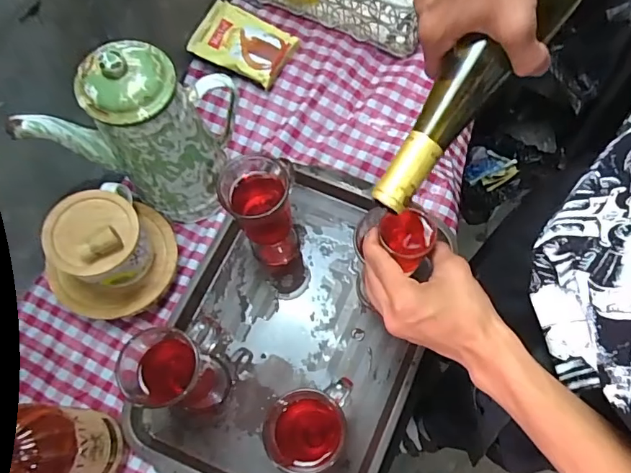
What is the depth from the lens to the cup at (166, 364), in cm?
50.4
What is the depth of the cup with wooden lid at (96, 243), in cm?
51.1
